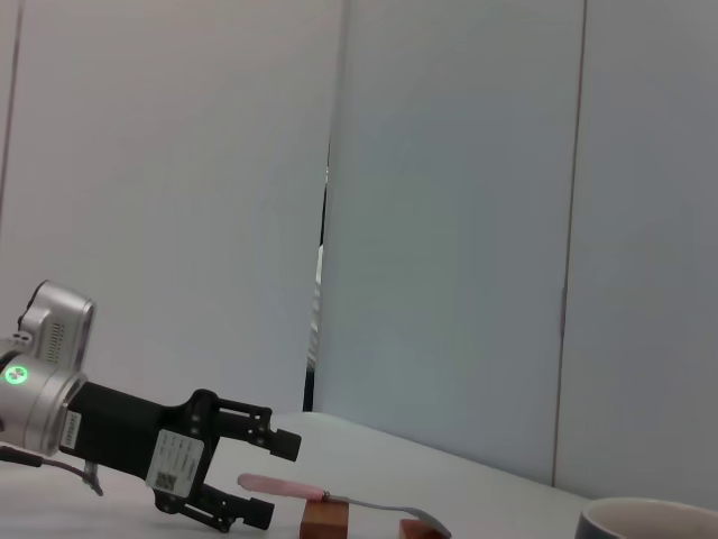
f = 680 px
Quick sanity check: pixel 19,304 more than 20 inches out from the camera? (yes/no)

yes

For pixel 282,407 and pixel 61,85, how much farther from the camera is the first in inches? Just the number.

7.5

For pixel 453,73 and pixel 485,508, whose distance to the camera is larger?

pixel 453,73

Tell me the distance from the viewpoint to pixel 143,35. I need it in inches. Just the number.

31.2

